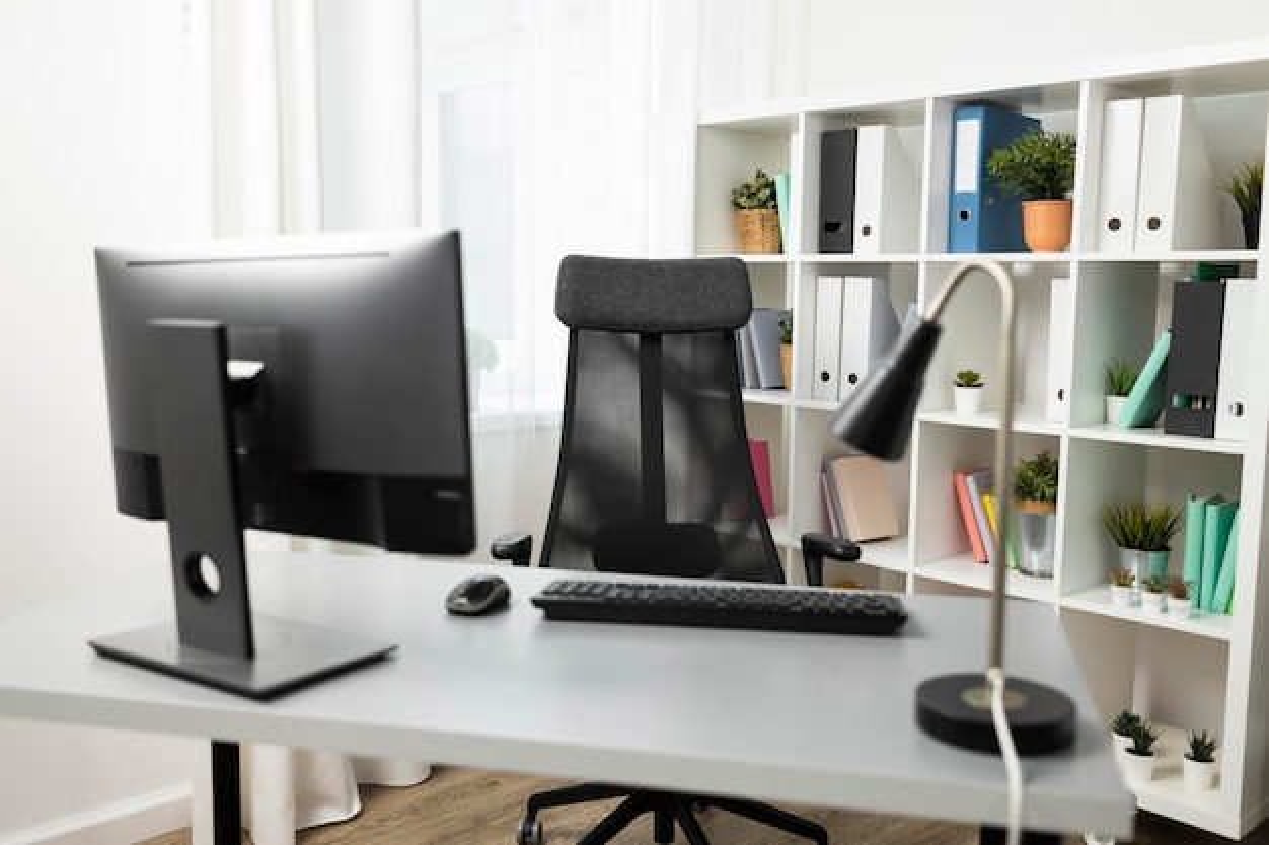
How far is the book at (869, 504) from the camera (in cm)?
322.7
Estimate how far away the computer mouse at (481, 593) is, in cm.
171.2
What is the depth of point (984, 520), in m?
2.990
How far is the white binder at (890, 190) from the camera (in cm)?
308.6
